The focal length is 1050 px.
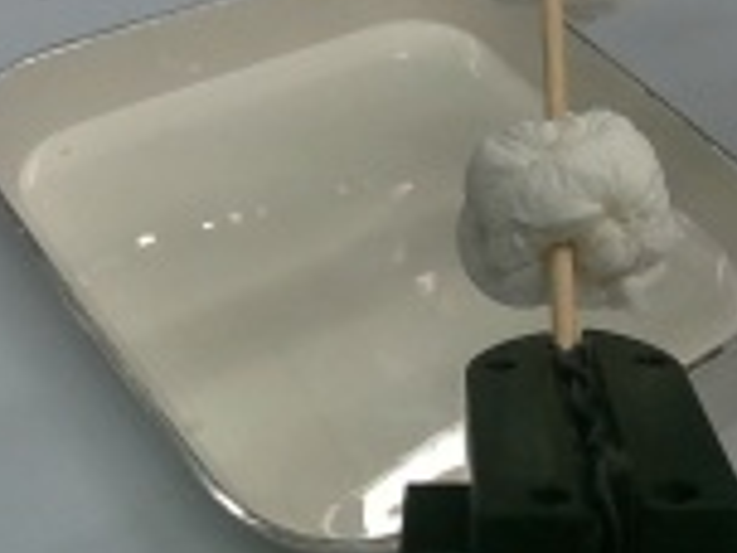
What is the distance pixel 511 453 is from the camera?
8.6cm

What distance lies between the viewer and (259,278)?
234 millimetres

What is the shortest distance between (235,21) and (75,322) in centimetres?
9.4

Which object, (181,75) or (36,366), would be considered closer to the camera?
(36,366)

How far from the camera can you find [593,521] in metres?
0.078

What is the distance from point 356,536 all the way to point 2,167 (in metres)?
0.117

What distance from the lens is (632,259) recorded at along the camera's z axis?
127 millimetres

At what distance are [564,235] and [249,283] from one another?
0.120 meters

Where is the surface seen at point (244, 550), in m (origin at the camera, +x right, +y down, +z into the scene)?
(-0.022, 0.050, 0.191)

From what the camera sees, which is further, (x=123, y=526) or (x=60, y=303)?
(x=60, y=303)

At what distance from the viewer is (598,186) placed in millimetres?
122

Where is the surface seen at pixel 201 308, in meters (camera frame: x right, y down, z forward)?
(-0.035, 0.007, 0.227)

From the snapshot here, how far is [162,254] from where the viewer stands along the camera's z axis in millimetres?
237

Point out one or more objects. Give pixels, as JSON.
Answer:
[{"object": "thin wooden skewer", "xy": [555, 55]}]

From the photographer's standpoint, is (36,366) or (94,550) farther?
(36,366)

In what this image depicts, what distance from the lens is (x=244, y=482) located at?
0.649 feet

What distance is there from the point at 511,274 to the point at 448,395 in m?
0.089

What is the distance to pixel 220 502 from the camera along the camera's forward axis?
0.178 metres
